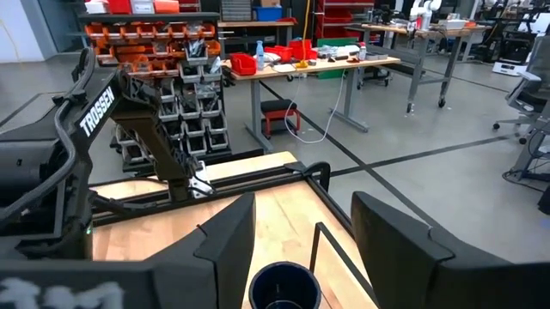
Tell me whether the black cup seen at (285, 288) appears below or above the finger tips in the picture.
below
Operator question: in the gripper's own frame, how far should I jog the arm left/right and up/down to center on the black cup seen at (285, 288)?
5 mm right; 304 mm down
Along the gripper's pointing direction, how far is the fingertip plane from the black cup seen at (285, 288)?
249 mm
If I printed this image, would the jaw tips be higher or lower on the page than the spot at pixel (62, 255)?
higher
